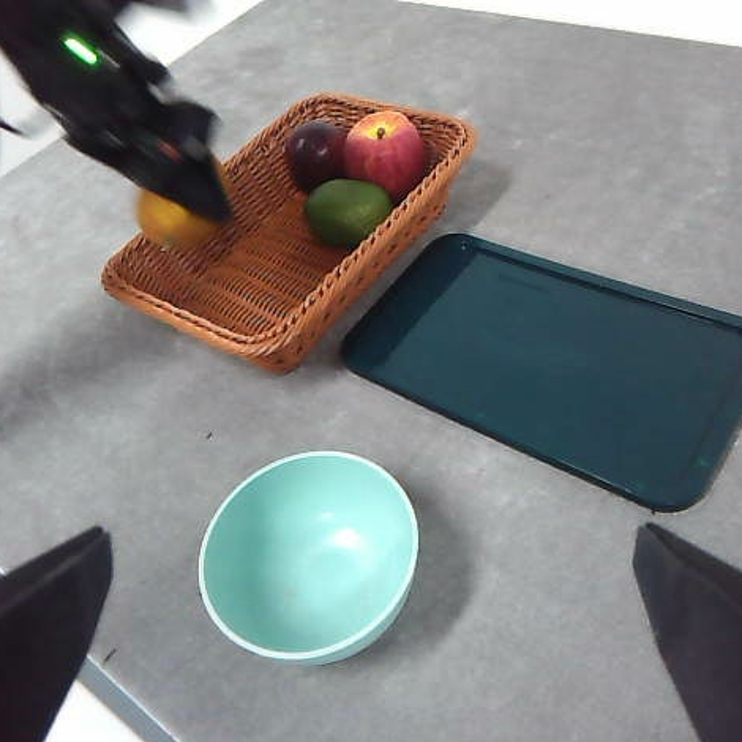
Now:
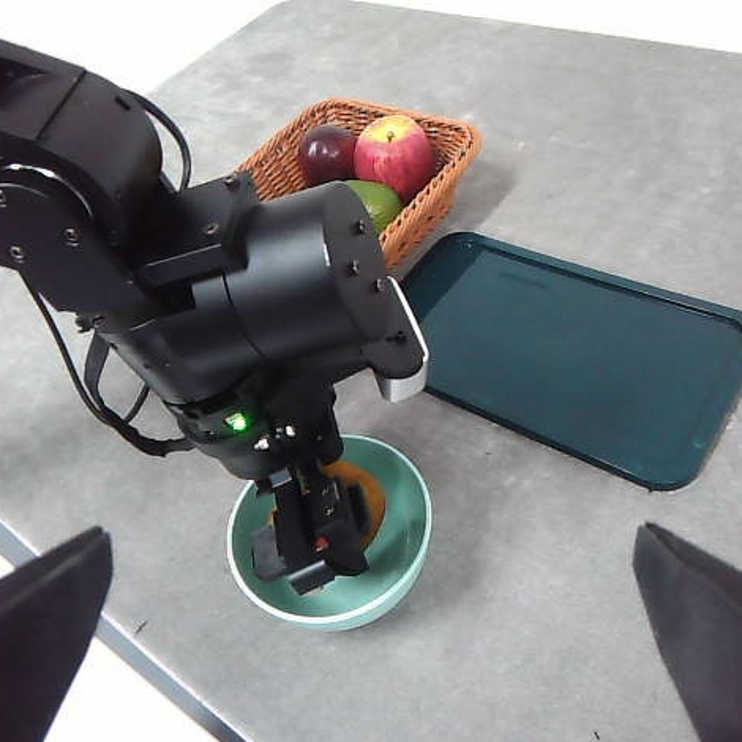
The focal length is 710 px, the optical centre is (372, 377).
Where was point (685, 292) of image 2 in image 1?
[690, 299]
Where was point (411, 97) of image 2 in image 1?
[404, 92]
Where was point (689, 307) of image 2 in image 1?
[694, 314]
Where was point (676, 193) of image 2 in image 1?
[680, 193]
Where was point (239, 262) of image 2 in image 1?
moved
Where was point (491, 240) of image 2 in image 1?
[486, 242]
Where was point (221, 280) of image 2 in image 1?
moved
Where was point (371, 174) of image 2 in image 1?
[361, 173]
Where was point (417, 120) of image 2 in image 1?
[409, 117]
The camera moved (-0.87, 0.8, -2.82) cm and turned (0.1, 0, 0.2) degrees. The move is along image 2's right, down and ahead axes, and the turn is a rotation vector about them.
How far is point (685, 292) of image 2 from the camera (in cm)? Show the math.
Same point in image 1: (690, 299)
Lens distortion: small
With the camera's turn undone = (690, 299) rotated by (-0.1, 0, -0.2) degrees = (690, 299)
Parallax in y = 299 − 292 = 7 px, too small to triangulate
Depth ≈ 54.3 cm
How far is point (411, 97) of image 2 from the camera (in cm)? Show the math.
Same point in image 1: (404, 92)
Lens distortion: small
With the camera's turn undone = (404, 92) rotated by (-0.1, 0, -0.2) degrees = (403, 93)
Parallax in x = 403 − 411 = -8 px, too small to triangulate
Depth ≈ 79.8 cm
